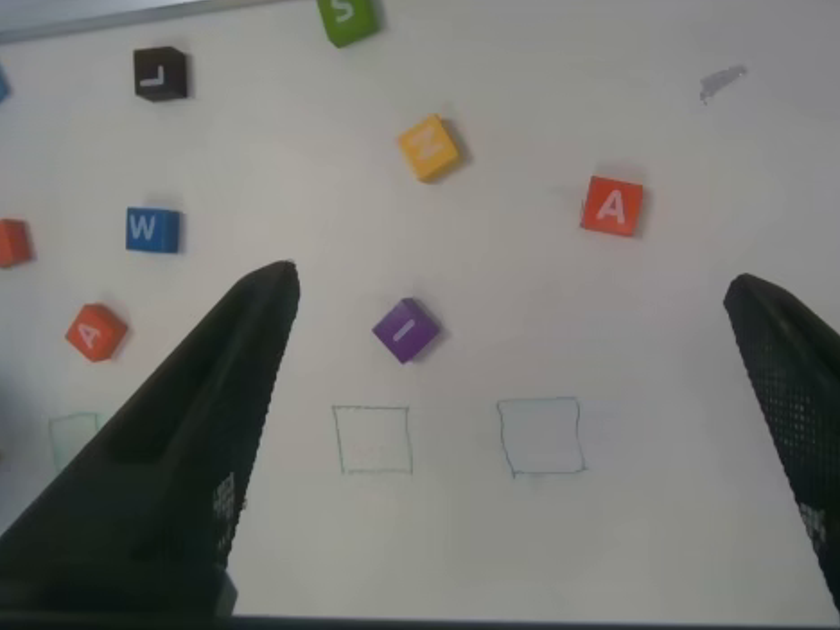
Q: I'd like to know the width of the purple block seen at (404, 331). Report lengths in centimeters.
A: Around 3.1 centimeters
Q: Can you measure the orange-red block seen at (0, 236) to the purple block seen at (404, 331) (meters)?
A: Around 0.308 meters
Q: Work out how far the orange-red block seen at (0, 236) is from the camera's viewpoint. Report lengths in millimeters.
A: Around 414 millimeters
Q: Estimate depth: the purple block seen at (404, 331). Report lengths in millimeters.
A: Around 361 millimeters
